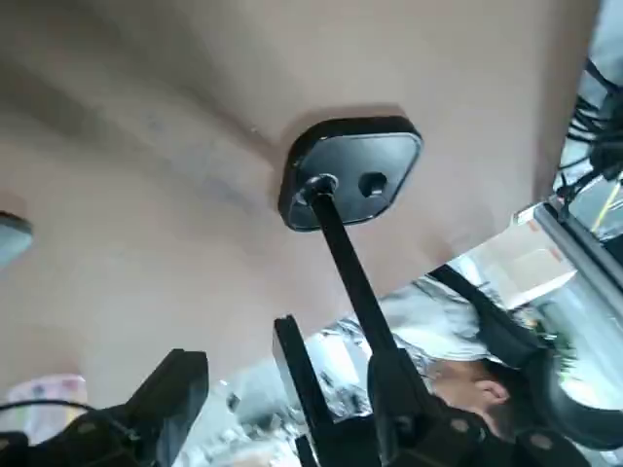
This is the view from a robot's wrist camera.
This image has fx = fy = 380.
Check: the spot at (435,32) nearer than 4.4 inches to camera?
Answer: No
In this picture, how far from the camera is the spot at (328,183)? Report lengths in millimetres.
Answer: Approximately 325 millimetres
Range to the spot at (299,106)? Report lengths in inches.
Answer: Approximately 10.6 inches
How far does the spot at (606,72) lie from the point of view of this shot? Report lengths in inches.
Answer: Approximately 15.1 inches
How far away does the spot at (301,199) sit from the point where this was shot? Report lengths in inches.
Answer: Approximately 12.9 inches
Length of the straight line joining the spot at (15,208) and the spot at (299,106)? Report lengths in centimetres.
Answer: Approximately 20.4 centimetres
